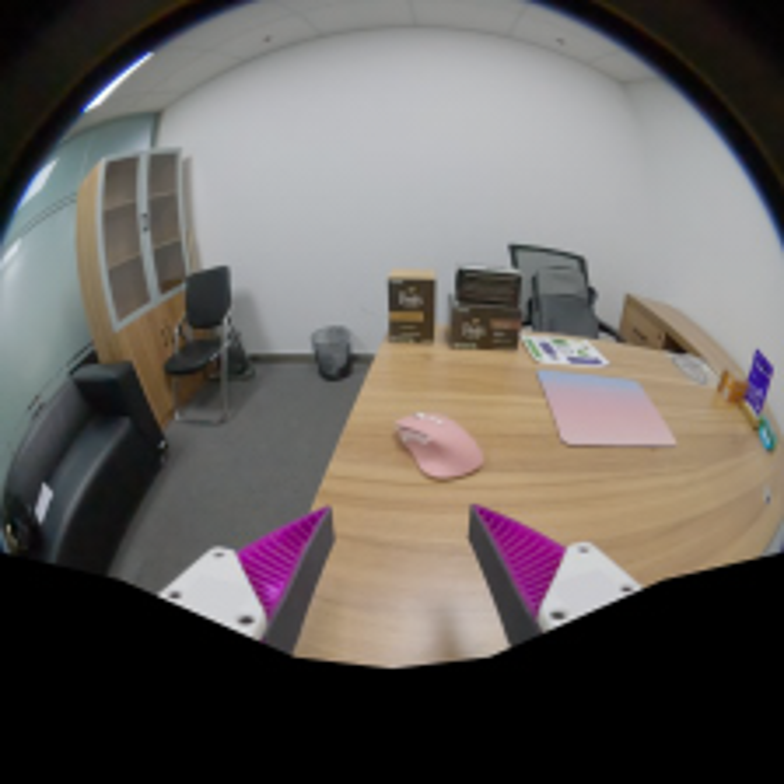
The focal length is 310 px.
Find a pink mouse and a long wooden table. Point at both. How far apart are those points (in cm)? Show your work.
Pink mouse: at (439, 446), depth ≈ 37.9 cm
Long wooden table: at (526, 474), depth ≈ 34.6 cm
Difference across the image ≈ 11.3 cm
Depth difference = 37.9 - 34.6 = 3.3 cm
Total distance = √(difference across the image² + depth difference²) = √(11.3² + 3.3²) = 11.8 cm
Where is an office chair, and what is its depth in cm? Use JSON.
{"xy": [551, 281], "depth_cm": 117.6}
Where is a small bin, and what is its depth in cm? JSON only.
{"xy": [334, 351], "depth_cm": 180.2}
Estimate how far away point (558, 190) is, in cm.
127.4
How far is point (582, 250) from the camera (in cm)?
143.9
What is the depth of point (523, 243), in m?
1.508
